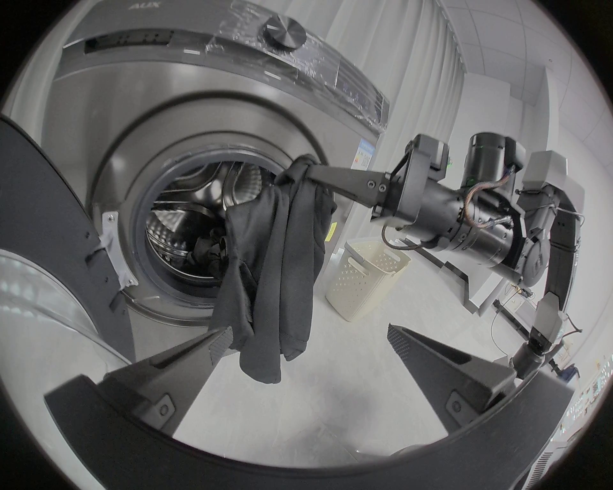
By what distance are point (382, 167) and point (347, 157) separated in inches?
38.03

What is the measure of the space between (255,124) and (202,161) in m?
0.09

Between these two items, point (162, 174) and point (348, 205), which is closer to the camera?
point (162, 174)

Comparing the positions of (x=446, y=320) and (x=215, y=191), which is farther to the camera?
(x=446, y=320)

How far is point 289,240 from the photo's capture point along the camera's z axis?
0.17 meters

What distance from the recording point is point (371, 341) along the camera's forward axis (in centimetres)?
71.5

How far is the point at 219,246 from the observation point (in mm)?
429

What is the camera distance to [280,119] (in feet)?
0.68

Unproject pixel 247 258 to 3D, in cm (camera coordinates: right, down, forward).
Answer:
(-6.0, 1.4, 16.4)

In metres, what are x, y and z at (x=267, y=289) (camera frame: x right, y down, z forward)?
(-0.040, 0.046, 0.166)

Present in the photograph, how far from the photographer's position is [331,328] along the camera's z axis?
2.401 ft

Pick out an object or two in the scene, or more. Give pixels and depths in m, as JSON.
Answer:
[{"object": "cloth", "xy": [274, 268], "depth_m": 0.165}, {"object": "white perforated laundry basket", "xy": [366, 278], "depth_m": 0.665}]

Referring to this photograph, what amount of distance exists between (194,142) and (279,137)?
0.12m

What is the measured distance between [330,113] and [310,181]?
177 mm

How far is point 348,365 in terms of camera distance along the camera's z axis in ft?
1.91

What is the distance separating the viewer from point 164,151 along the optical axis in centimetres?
14.7

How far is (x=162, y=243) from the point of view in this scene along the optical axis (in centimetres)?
42.7

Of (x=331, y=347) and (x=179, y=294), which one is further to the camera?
(x=331, y=347)
